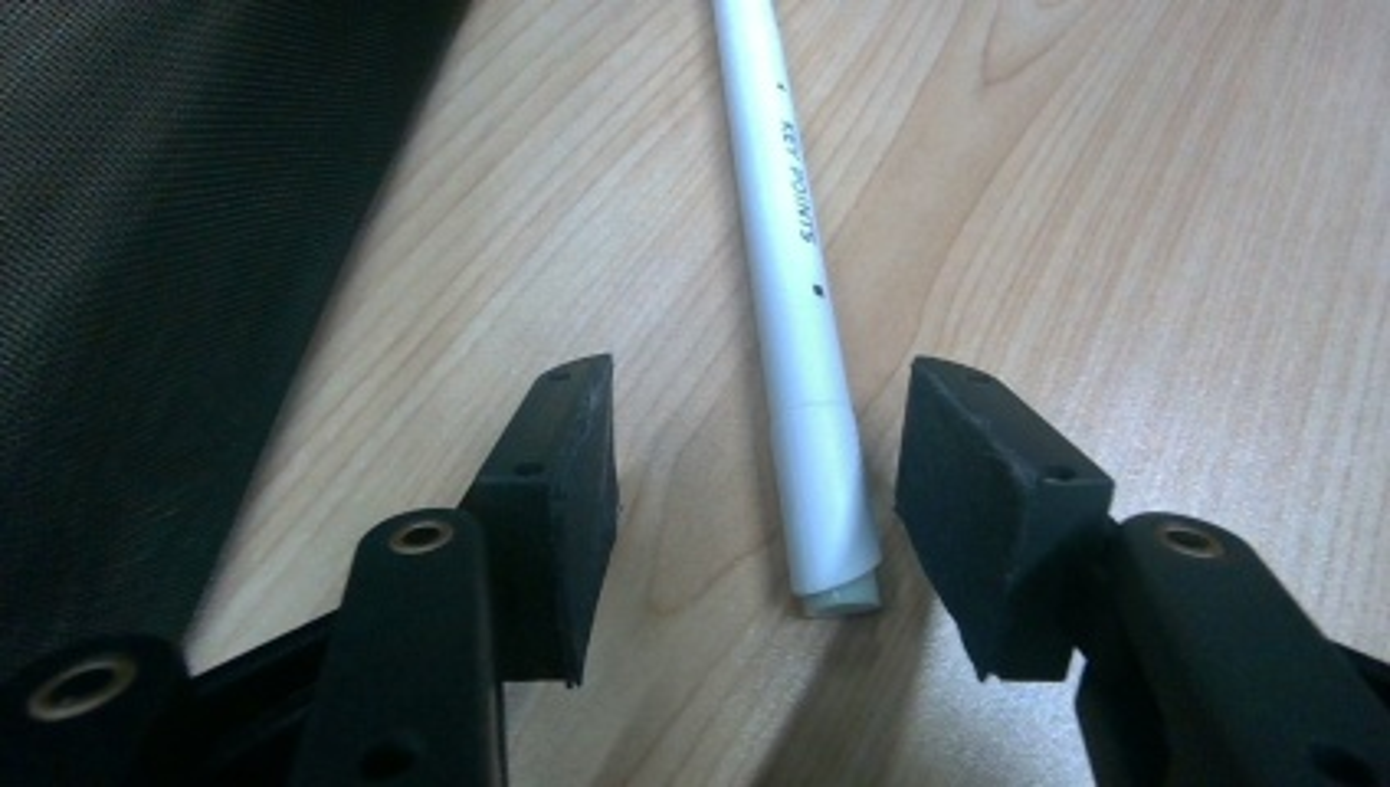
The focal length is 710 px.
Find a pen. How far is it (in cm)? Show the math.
Position in the image: (801, 329)
Endpoints: (757, 311), (831, 300)
Span in pixels = √((831 - 757)² + (311 - 300)²) = 75 px
Physical span ≈ 1.2 cm
Distance from the camera = focal length × physical span / span in pixels = 710 × 1.2 / 75 = 11.4 cm
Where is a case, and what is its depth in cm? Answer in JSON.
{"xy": [162, 247], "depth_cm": 9.2}
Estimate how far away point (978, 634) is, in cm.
7.3
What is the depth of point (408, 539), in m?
0.067
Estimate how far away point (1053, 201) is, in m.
0.135
